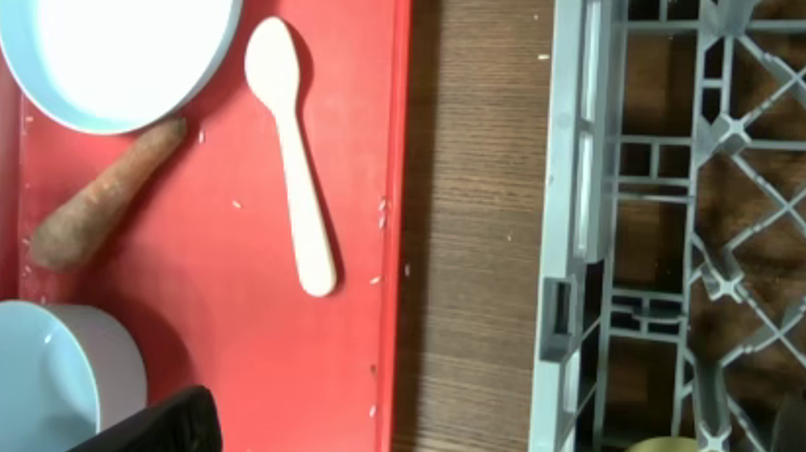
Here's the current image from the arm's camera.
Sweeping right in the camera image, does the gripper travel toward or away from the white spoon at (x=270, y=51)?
Away from.
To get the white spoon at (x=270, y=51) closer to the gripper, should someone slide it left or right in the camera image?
Right.
